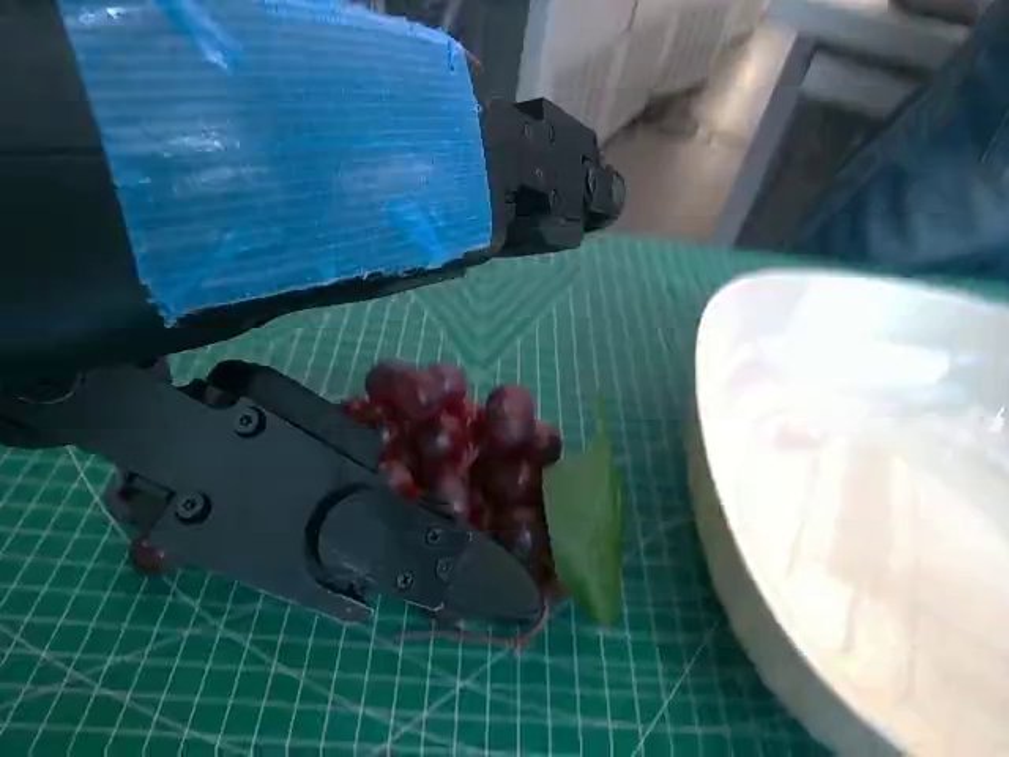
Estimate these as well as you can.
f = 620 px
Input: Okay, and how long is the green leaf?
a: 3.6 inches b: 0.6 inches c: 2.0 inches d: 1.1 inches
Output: c
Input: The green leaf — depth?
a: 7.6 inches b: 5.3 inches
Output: a
